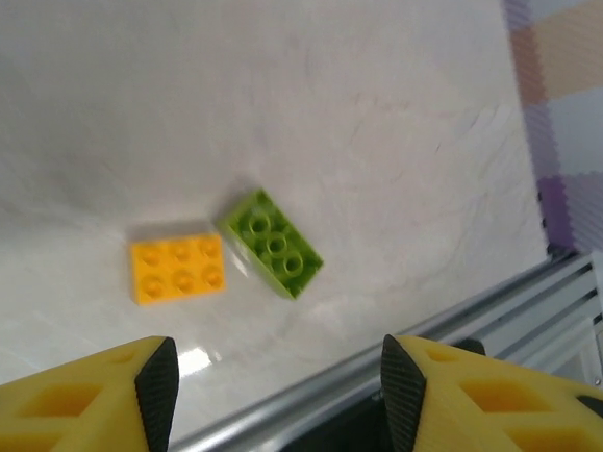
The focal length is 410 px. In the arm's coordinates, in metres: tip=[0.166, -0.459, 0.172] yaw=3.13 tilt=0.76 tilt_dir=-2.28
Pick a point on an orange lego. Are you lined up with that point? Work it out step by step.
Orange lego: pixel (178, 270)
Going straight down, the gripper lands at: (141, 297)
Error right in the image ~ 0.019 m
Error up in the image ~ 0.013 m
Image right, in the arm's axes = (cos(yaw), sin(yaw)) = (cos(3.13), sin(3.13)) = (-1.000, 0.012)
Image up, in the arm's axes = (-sin(yaw), cos(yaw)) = (-0.012, -1.000)
Move = error right * image right + error up * image up = 0.019 * (-1.000, 0.012) + 0.013 * (-0.012, -1.000) = (-0.019, -0.013) m
New position = tip + move = (0.166, -0.459) + (-0.019, -0.013) = (0.147, -0.472) m
Distance to move = sqrt((-0.019)**2 + (-0.013)**2) = 0.023 m
Lined up (within 0.02 m)? 0.023 >= 0.02, so no
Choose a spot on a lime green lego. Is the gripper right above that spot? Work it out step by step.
Lime green lego: pixel (272, 241)
Going straight down, the gripper lands at: (141, 297)
Error right in the image ~ 0.076 m
Error up in the image ~ 0.029 m
Image right, in the arm's axes = (cos(yaw), sin(yaw)) = (cos(3.13), sin(3.13)) = (-1.000, 0.012)
Image up, in the arm's axes = (-sin(yaw), cos(yaw)) = (-0.012, -1.000)
Move = error right * image right + error up * image up = 0.076 * (-1.000, 0.012) + 0.029 * (-0.012, -1.000) = (-0.076, -0.028) m
New position = tip + move = (0.166, -0.459) + (-0.076, -0.028) = (0.090, -0.487) m
Distance to move = sqrt((-0.076)**2 + (-0.028)**2) = 0.081 m
Lined up (within 0.02 m)? 0.081 >= 0.02, so no
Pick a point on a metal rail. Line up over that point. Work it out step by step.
Metal rail: pixel (450, 316)
Going straight down, the gripper lands at: (141, 297)
Error right in the image ~ 0.255 m
Error up in the image ~ -0.035 m
Image right, in the arm's axes = (cos(yaw), sin(yaw)) = (cos(3.13), sin(3.13)) = (-1.000, 0.012)
Image up, in the arm's axes = (-sin(yaw), cos(yaw)) = (-0.012, -1.000)
Move = error right * image right + error up * image up = 0.255 * (-1.000, 0.012) + (-0.035) * (-0.012, -1.000) = (-0.255, 0.038) m
New position = tip + move = (0.166, -0.459) + (-0.255, 0.038) = (-0.089, -0.421) m
Distance to move = sqrt((-0.255)**2 + 0.038**2) = 0.258 m
Already lined up (within 0.02 m)? 0.258 >= 0.02, so no
